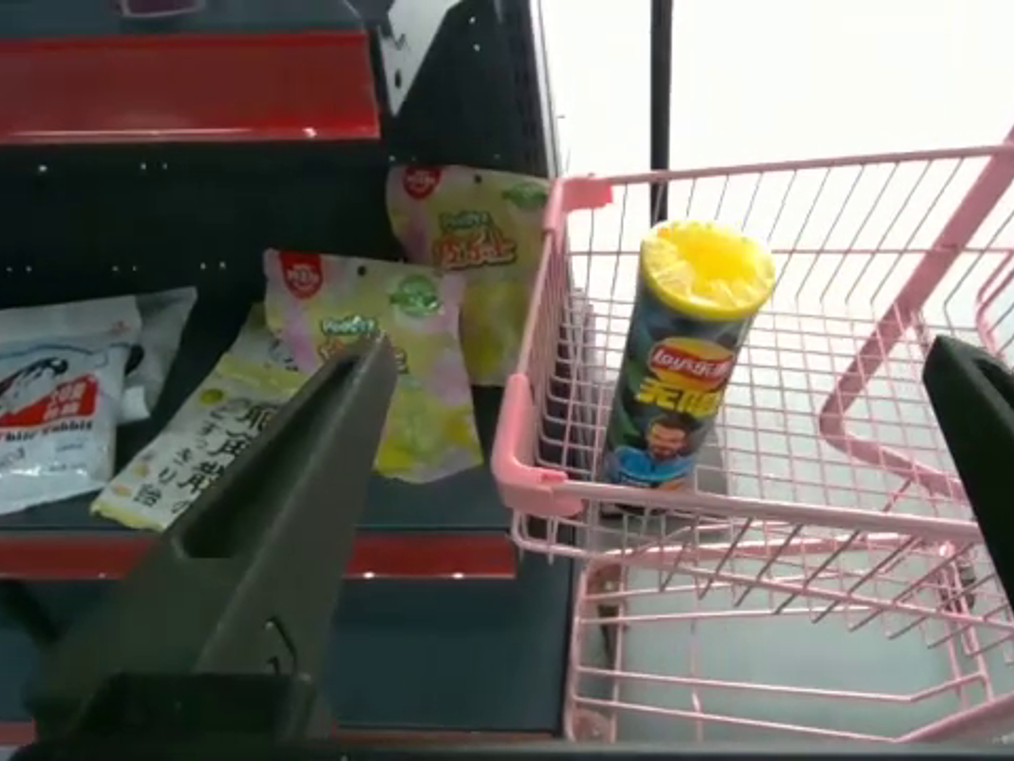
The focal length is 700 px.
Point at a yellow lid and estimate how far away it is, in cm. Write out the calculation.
Position in the image: (706, 265)
Endpoints: (644, 245), (767, 295)
Apparent span = √((767 - 644)² + (295 - 245)²) = 133 px
Physical span ≈ 6.6 cm
Distance from the camera = focal length × physical span / apparent span = 700 × 6.6 / 133 = 34.7 cm
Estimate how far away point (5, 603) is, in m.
0.963
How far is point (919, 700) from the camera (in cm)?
97.2
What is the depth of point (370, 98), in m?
0.277
